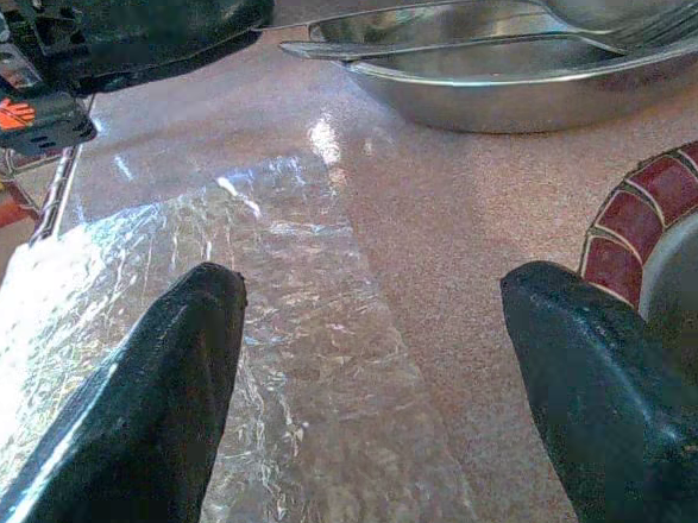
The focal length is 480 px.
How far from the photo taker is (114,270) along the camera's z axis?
163mm

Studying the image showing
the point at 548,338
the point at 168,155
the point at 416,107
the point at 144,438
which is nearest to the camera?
the point at 144,438

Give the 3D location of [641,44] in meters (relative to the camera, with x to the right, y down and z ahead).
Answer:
(0.113, -0.084, 0.183)

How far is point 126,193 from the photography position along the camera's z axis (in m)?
0.201

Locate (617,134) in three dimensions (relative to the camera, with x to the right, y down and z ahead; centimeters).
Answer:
(9.0, -4.2, 15.9)

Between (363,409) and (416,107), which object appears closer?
(363,409)

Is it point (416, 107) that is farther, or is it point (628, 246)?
point (416, 107)

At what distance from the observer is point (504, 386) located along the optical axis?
10.6 cm

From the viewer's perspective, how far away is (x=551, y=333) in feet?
0.263

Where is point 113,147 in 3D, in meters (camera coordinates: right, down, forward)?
(-0.121, -0.059, 0.239)

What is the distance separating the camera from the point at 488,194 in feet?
0.501

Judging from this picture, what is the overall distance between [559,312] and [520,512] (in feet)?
0.129

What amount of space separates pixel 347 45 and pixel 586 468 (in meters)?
0.144

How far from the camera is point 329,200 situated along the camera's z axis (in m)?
0.166

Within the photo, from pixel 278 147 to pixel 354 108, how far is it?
3.9cm

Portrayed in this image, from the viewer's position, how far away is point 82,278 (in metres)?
0.164

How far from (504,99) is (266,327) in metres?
0.097

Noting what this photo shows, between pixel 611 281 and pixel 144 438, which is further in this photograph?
pixel 611 281

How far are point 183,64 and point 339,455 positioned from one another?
15.0cm

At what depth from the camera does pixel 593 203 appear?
0.456 feet

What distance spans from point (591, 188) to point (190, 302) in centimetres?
12.3

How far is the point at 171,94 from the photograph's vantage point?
0.272m

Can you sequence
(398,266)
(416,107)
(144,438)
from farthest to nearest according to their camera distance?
1. (416,107)
2. (398,266)
3. (144,438)
